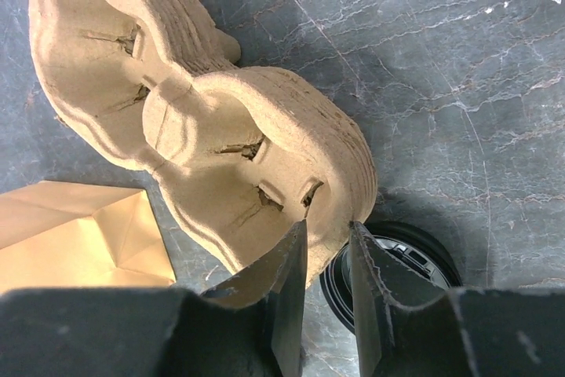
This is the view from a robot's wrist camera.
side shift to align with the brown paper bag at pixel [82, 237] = Left by 0.210 metres
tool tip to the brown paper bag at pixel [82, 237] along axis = 0.067 metres
